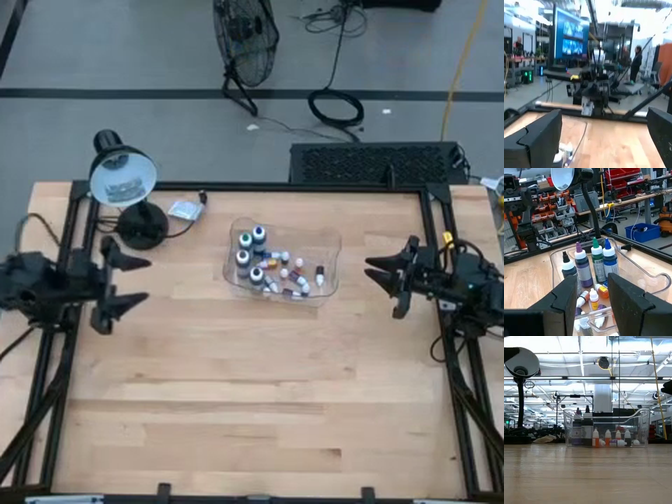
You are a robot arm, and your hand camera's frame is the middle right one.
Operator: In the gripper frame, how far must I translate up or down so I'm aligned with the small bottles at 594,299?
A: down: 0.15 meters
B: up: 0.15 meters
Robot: A: down: 0.15 meters
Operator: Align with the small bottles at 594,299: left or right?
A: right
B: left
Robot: A: right
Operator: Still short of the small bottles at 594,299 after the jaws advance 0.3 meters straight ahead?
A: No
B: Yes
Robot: A: No
